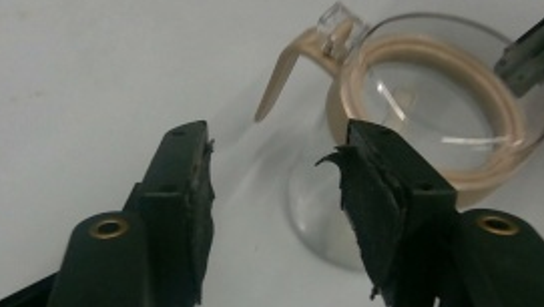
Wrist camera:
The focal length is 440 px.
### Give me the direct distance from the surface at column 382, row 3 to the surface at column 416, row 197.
Estimated: 34.0 cm.

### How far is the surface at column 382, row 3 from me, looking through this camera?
38.1 cm, roughly.

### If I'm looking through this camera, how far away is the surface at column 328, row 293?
I'd say 22.4 cm.

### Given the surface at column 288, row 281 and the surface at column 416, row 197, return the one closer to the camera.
That would be the surface at column 416, row 197.

